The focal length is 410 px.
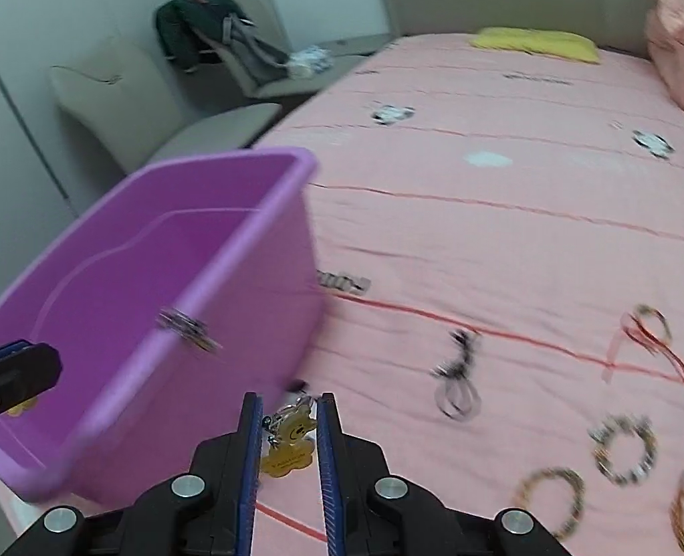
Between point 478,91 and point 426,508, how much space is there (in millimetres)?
1060

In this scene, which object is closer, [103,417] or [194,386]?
[103,417]

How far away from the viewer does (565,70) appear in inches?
40.02

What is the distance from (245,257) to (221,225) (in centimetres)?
22.0

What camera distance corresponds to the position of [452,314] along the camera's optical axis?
42.1 centimetres

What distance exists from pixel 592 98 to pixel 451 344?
0.88 metres

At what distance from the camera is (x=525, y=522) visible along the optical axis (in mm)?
63

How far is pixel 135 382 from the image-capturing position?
188 millimetres

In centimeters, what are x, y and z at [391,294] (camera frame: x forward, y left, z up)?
(46.0, -5.6, -1.8)

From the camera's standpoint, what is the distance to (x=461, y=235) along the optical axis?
20.48 inches

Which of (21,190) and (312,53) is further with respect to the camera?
(312,53)

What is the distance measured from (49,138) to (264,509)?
1330 mm

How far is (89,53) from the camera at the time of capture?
103.9 cm

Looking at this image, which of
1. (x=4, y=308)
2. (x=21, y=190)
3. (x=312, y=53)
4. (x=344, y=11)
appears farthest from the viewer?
(x=344, y=11)

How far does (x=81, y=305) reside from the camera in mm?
380

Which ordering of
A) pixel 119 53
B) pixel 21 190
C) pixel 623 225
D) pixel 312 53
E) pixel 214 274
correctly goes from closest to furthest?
pixel 214 274 < pixel 623 225 < pixel 21 190 < pixel 119 53 < pixel 312 53

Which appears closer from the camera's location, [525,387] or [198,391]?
[198,391]

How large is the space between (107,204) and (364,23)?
1877mm

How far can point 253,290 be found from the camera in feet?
0.99

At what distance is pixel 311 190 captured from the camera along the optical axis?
0.68 meters

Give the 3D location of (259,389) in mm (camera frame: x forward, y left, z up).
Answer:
(337, 69, -95)

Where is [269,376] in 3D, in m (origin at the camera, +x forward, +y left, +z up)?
(0.351, 0.063, -0.087)

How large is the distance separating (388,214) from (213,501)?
0.54m
